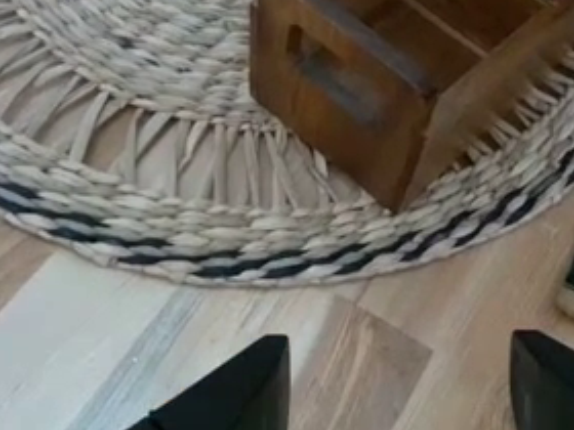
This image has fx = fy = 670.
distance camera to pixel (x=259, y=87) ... 10 inches
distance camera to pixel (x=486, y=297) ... 9 inches
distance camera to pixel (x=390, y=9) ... 11 inches
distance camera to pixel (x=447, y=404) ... 9 inches
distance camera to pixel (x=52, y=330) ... 9 inches
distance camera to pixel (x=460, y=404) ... 9 inches
